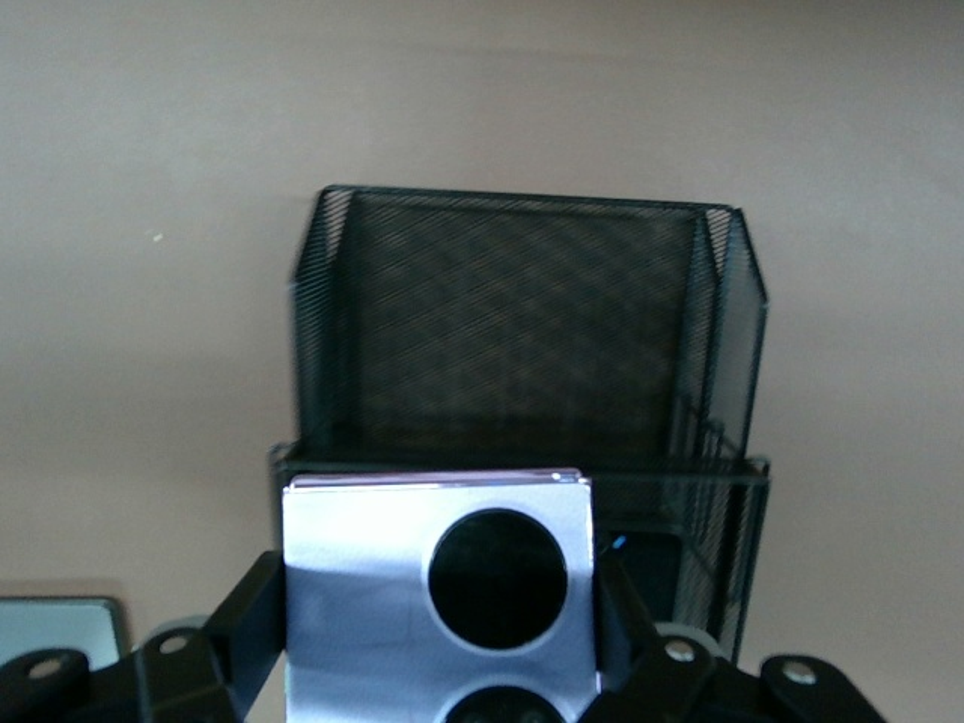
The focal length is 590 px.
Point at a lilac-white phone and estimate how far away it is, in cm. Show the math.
Position in the image: (439, 595)
Edges: (288, 601), (591, 595)
Size in the image = √((591 - 288)² + (601 - 595)²) = 303 px
Physical size ≈ 7.2 cm
Depth = focal length × physical size / size in the image = 590 × 7.2 / 303 = 14.0 cm
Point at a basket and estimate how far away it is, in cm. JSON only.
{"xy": [512, 317], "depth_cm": 42.0}
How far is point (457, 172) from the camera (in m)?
0.397
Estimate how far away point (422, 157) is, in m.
0.394
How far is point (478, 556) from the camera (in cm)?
13.6
